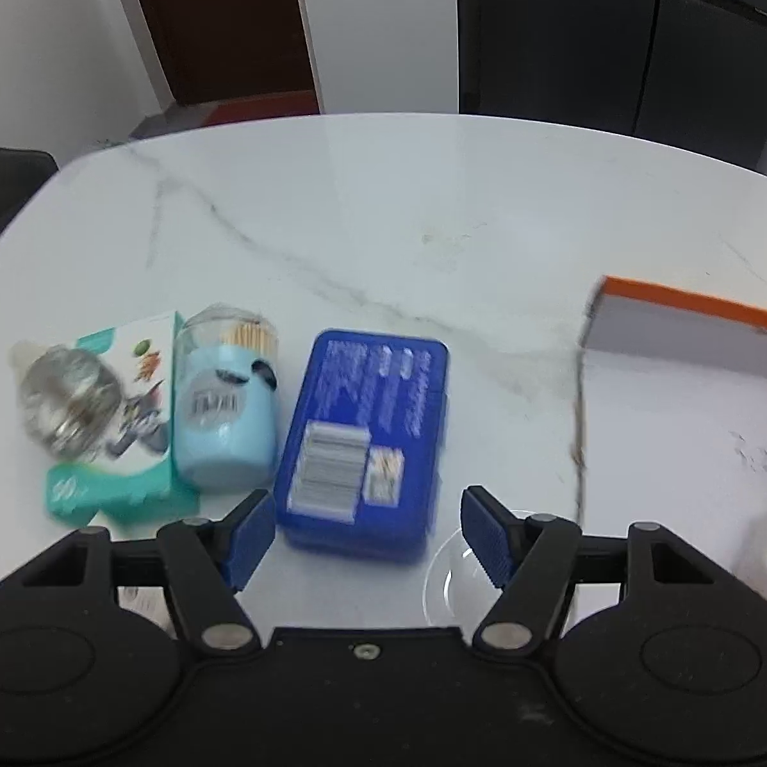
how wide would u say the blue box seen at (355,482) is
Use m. 0.057
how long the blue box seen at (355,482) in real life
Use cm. 8.9
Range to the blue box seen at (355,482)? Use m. 0.169
